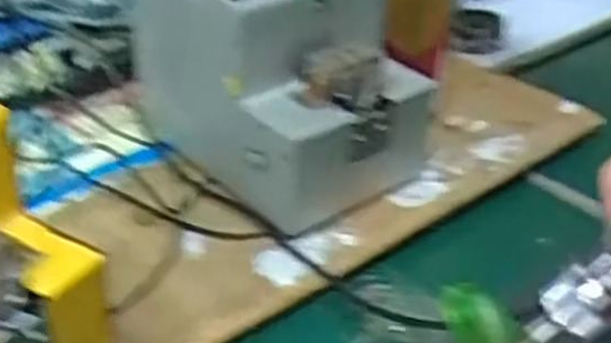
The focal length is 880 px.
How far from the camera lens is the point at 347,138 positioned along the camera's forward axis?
1.830 ft

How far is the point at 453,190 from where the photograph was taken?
24.99 inches

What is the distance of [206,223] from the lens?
590 millimetres

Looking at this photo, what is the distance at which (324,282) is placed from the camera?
21.67 inches

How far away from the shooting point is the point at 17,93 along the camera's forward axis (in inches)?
27.89

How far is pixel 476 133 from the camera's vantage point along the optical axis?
27.73 inches

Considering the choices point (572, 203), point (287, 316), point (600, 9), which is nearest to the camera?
point (287, 316)

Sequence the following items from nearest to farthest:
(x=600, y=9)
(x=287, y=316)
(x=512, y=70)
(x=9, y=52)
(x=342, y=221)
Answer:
(x=287, y=316)
(x=342, y=221)
(x=9, y=52)
(x=512, y=70)
(x=600, y=9)

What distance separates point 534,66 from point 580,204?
0.777 feet

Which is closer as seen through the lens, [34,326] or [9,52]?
[34,326]

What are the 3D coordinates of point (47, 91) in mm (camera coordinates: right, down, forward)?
(-201, -62, 678)

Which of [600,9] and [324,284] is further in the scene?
[600,9]

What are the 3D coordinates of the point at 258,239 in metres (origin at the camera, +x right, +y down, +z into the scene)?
(-0.031, 0.044, 0.573)

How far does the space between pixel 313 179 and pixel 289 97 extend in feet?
0.18

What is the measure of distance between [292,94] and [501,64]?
12.39 inches

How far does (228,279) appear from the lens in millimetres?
545

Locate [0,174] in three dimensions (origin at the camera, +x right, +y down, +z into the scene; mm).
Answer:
(-152, 2, 433)

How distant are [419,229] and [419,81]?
10.1 cm

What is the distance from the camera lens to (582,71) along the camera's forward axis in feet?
2.95

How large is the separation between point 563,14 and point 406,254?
0.59 m

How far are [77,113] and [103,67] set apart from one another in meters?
0.06

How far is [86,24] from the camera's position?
0.79 metres

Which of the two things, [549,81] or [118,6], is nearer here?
[118,6]
